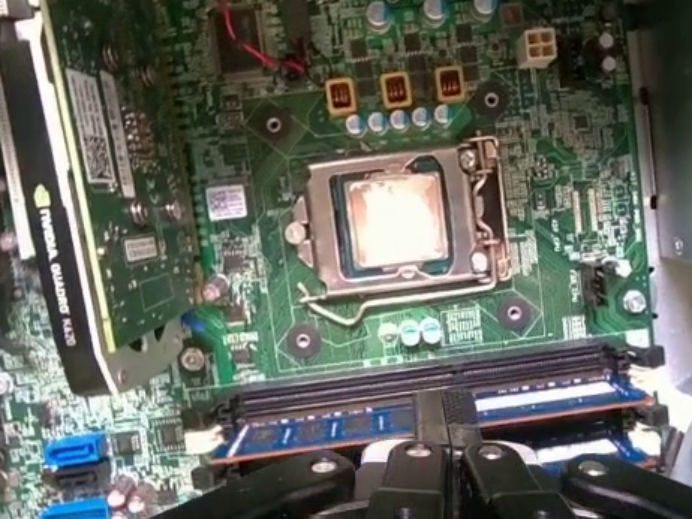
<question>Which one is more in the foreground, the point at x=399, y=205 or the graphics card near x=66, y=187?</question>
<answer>The graphics card near x=66, y=187</answer>
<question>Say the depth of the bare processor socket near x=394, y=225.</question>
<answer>20 cm</answer>
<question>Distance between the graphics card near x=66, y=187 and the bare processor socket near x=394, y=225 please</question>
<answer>10 cm</answer>
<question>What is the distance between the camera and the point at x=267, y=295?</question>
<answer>21 cm</answer>
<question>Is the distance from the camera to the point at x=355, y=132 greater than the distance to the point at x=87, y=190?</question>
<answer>Yes</answer>
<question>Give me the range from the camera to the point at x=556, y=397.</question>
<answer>18 cm</answer>
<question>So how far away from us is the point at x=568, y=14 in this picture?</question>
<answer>20 cm</answer>
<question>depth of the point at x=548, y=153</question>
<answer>20 cm</answer>
